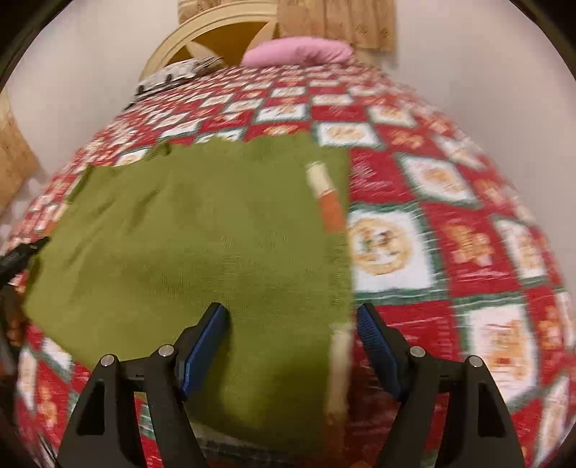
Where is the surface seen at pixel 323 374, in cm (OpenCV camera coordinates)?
(1.7, 6.2, 9.6)

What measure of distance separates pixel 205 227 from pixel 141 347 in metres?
0.092

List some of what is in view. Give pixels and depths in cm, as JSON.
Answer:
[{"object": "sweater", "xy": [202, 237], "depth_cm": 14.0}, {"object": "banded sleeve", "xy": [326, 198], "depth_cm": 16.9}]

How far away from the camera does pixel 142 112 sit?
623 mm

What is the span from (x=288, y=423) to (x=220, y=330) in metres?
0.056

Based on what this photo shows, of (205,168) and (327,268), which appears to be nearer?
(327,268)

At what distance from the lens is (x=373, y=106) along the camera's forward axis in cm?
34.5

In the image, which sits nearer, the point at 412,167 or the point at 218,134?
the point at 412,167

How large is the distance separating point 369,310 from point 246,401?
0.074 meters

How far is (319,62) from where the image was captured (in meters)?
0.775

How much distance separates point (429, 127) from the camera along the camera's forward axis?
0.298 m

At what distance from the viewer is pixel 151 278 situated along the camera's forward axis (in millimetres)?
121

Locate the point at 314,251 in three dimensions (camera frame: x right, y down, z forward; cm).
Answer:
(1.6, 0.2, 13.9)

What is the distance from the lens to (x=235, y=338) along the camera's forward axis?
105 mm

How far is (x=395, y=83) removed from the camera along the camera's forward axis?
2.013 feet

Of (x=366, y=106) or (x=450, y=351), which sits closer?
(x=450, y=351)

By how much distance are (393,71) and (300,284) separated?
1.814 meters

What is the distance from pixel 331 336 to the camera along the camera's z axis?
0.105 m
